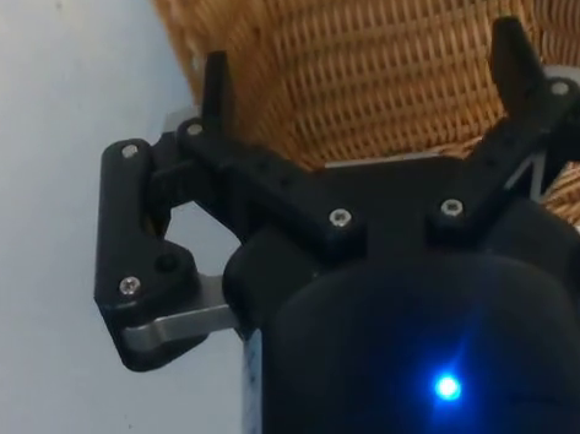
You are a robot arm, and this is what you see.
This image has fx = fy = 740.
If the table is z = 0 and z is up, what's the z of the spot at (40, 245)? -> About 0.0 centimetres
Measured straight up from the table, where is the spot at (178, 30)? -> About 5.9 centimetres
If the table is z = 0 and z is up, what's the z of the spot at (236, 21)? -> About 2.8 centimetres
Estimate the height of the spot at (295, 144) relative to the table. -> About 1.7 centimetres
